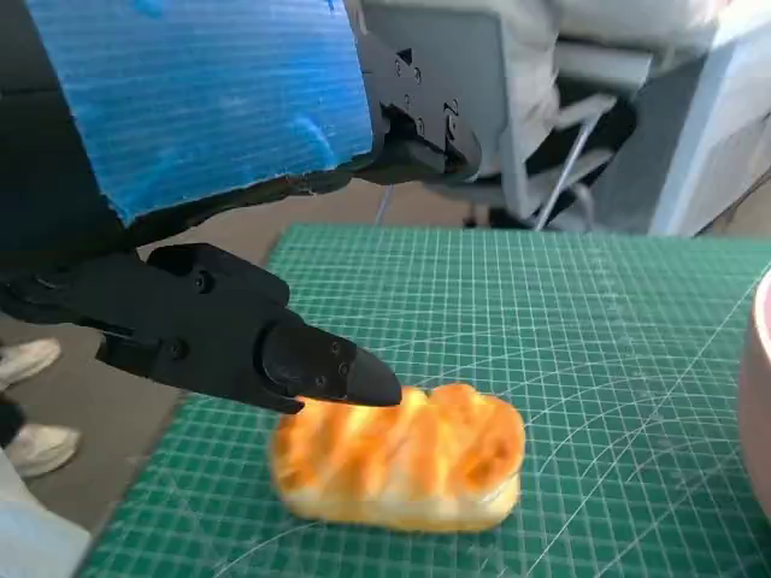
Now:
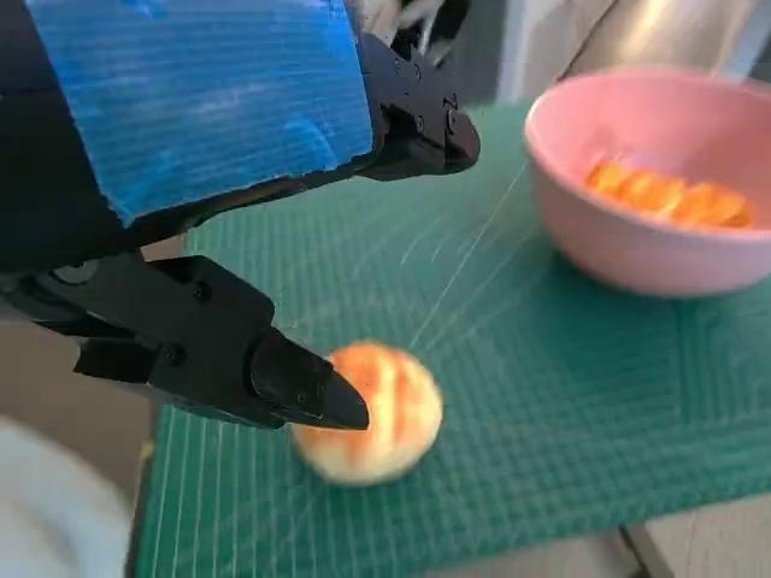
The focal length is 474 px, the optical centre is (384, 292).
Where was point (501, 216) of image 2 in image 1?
[682, 413]
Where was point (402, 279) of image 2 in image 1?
hidden
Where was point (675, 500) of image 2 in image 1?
out of view
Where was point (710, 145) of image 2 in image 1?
out of view
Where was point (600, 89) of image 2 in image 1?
out of view
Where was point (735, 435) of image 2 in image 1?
out of view
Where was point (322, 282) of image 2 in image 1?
hidden
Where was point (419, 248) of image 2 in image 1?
[538, 437]
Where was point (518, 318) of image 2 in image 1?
out of view
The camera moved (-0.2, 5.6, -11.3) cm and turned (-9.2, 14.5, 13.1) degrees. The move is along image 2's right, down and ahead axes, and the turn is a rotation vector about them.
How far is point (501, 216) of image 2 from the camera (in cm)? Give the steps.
Match in image 1: (682, 413)
Lens distortion: small
With the camera's turn undone = (682, 413) rotated by (9.2, -14.5, -13.1) degrees = (541, 277)
Shift in y = 277 - 216 = 61 px
Pixels from centre = 277 - 292 = -15 px
Depth = (focal length * move down - pixels from centre * move ahead) / shift = (474 * 5.6 - (-15) * (-11.3)) / 61 = (2654.4 - 169.5) / 61 = 2484.9 / 61 = 40.7 cm
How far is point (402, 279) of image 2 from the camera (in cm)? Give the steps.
Match in image 1: hidden, so can't triangulate
Estimated depth ~ 35.5 cm
